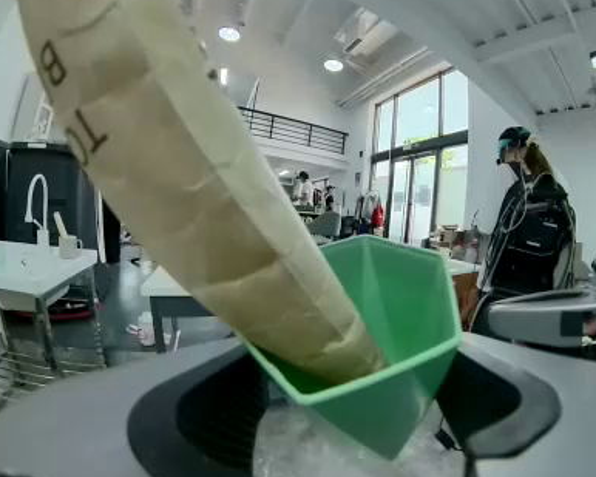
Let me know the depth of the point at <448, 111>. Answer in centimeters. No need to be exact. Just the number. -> 396
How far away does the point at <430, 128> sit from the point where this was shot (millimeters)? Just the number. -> 4466
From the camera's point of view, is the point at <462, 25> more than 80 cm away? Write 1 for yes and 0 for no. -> 1
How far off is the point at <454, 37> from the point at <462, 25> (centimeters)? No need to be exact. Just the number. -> 16
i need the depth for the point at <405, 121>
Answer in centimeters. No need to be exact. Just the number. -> 520
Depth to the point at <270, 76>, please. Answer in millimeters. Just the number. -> 6053
